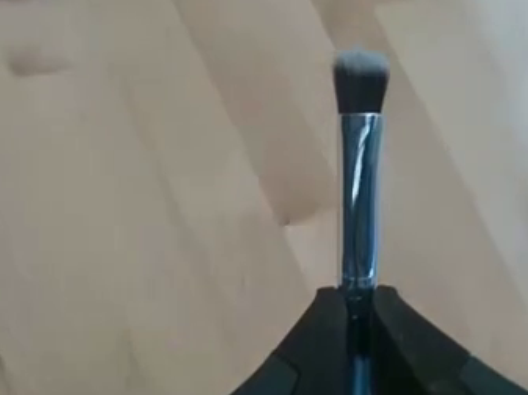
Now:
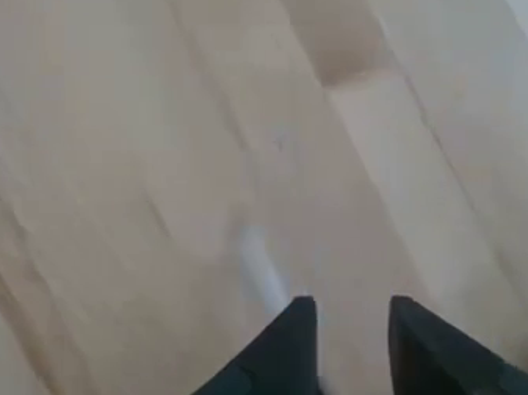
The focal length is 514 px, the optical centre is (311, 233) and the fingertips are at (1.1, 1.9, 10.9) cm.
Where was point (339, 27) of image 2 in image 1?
[296, 173]
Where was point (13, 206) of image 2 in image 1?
out of view
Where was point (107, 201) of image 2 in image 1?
[83, 337]
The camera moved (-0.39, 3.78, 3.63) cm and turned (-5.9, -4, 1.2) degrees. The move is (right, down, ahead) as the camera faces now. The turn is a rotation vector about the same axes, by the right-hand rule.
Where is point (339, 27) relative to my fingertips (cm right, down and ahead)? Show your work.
Same point in image 1: (296, 173)
Lens distortion: small
With the camera's turn undone = (296, 173) rotated by (5.9, 4, -1.2) degrees = (330, 118)
Shift in y = 118 - 27 = 91 px
Pixels from centre = 118 - 233 = -115 px
Depth = (focal length * move down - pixels from centre * move ahead) / shift = (514 * 3.78 - (-115) * 3.63) / 91 = (1942.92 - (-417.45)) / 91 = 2360.37 / 91 = 25.9 cm
Right of the camera = (x - centre x) * depth / focal length = (339 - 311) * 25.9 / 514 = 1.4 cm
Down from the camera = (y - centre y) * depth / focal length = (27 - 233) * 25.9 / 514 = -10.4 cm
From the fingertips = (right, down, depth) - fingertips = (1.4, -10.4, 25.9) - (1.1, 1.9, 10.9) = (0.3, -12.3, 15.0) cm
Is that point where the fingertips would close? no
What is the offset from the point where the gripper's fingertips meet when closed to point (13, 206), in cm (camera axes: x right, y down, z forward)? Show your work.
Same point in image 1: out of view, so can't triangulate
Estimated depth ≈ 19.5 cm
Right of the camera = (x - centre x) * depth / focal length = (13 - 311) * 19.5 / 514 = -11.3 cm
Down from the camera = (y - centre y) * depth / focal length = (206 - 233) * 19.5 / 514 = -1.0 cm
From the fingertips = (right, down, depth) - fingertips = (-11.3, -1.0, 19.5) - (1.1, 1.9, 10.9) = (-12.4, -2.9, 8.6) cm
Is that point where the fingertips would close? no
